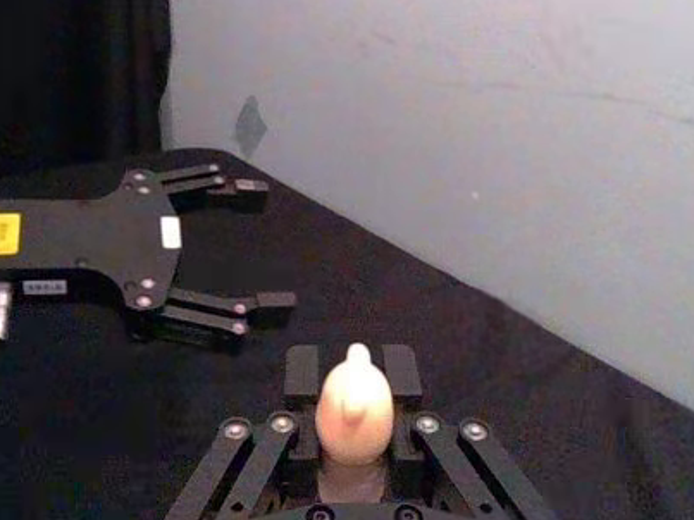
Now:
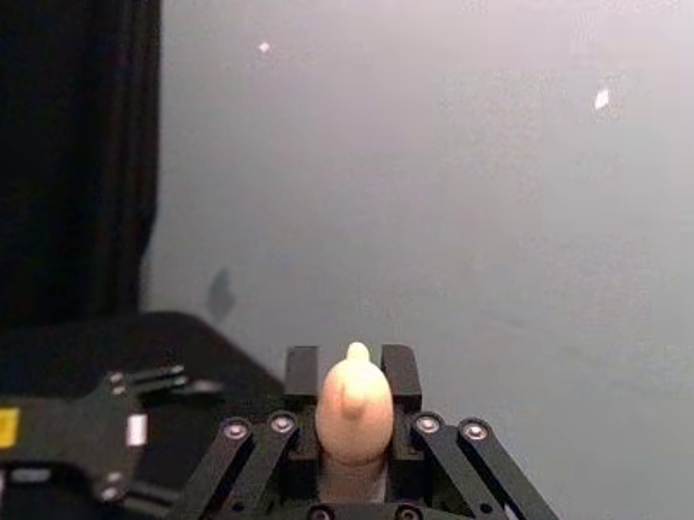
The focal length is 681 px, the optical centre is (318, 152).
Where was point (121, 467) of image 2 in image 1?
[155, 274]
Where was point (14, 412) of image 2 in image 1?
[16, 216]
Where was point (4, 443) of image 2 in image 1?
[7, 250]
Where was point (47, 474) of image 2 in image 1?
[64, 284]
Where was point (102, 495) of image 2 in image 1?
[135, 303]
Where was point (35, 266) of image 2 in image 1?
[45, 110]
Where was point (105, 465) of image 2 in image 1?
[136, 272]
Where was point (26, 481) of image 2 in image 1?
[40, 292]
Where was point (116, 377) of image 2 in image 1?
[140, 177]
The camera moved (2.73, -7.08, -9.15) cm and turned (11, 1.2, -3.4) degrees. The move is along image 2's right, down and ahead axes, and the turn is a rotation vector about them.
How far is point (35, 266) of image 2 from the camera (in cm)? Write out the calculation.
Match in image 1: (45, 110)
Lens distortion: small
Corrected for the turn = (45, 110) rotated by (-11, -1.2, 3.4) degrees = (26, 225)
Disparity in y = 225 - 266 = -41 px
Pixels from centre = 225 - 152 = 73 px
Depth = (focal length * move down - pixels from centre * move ahead) / disparity = (681 * (-7.08) - 73 * (-9.15)) / (-41) = (-4821.48 - (-667.95)) / (-41) = -4153.53 / (-41) = 101.3 cm
